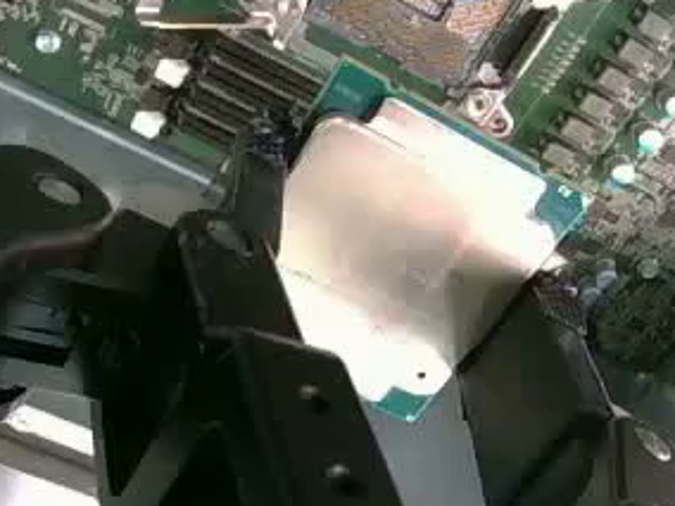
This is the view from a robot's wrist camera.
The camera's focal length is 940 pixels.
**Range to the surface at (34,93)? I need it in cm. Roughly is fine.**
Approx. 32 cm.

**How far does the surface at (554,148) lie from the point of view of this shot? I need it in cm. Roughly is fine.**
Approx. 32 cm.

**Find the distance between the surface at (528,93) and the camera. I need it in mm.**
Approx. 318 mm.

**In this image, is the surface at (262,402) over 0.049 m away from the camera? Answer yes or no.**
Yes.

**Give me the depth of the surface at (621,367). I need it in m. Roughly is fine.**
Approx. 0.38 m.

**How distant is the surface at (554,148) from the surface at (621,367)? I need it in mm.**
Approx. 104 mm.

